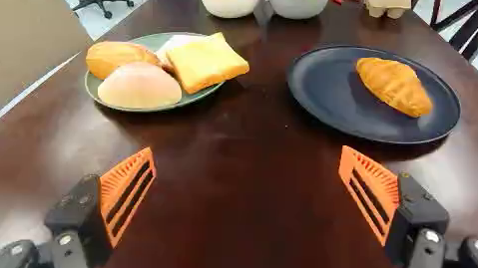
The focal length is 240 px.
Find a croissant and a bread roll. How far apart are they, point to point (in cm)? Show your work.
Croissant: pixel (394, 86), depth: about 35.4 cm
Bread roll: pixel (120, 56), depth: about 38.1 cm
Gap in the image plane: about 42.8 cm
Depth gap = 38.1 - 35.4 = 2.7 cm
Straight-line distance = sqrt(gap in the image plane^2 + depth gap^2) = sqrt(42.8^2 + 2.7^2) = 42.9 cm
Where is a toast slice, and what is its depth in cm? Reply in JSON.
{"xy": [206, 63], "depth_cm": 39.5}
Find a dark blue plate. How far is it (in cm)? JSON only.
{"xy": [317, 101], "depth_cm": 37.1}
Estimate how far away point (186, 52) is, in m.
0.420
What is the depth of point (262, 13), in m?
0.666
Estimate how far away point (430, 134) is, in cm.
31.1
